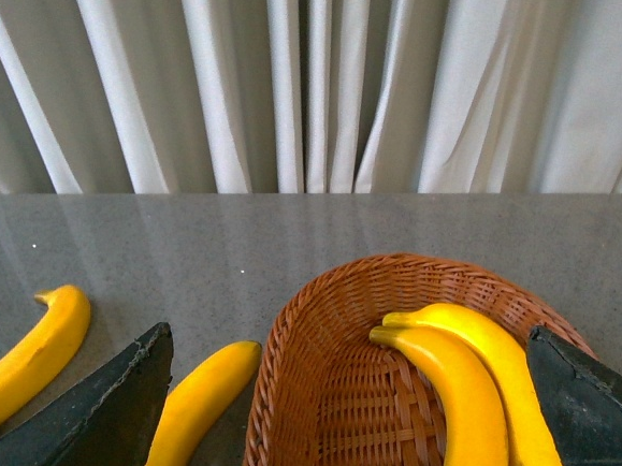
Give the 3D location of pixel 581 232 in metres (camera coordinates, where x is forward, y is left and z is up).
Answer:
(0.566, -0.363, 0.001)

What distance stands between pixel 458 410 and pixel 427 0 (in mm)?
471

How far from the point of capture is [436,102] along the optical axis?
1.905 ft

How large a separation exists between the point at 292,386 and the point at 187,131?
484mm

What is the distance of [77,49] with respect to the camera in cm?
60.6

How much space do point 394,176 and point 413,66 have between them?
0.549 ft

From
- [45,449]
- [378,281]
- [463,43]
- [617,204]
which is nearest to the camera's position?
[45,449]

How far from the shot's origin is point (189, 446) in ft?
0.98

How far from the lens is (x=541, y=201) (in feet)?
2.11

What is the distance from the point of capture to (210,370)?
336 millimetres

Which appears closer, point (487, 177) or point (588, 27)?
point (588, 27)

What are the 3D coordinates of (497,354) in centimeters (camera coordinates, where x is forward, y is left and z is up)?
(31.9, -14.2, -9.2)

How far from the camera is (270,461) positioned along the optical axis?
245 mm

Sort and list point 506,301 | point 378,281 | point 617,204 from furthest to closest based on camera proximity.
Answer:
point 617,204 → point 378,281 → point 506,301

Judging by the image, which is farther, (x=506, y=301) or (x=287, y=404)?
(x=506, y=301)

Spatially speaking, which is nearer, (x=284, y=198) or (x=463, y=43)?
(x=463, y=43)

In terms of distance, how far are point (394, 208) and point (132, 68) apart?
41.1 cm

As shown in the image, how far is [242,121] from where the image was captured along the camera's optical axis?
0.63 m

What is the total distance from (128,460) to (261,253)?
45.9 centimetres

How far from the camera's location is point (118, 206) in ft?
2.12

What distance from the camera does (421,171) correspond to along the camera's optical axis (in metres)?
0.66

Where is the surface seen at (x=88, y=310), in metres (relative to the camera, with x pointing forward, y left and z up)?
(0.435, 0.227, -0.080)

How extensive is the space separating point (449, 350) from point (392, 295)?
90 millimetres
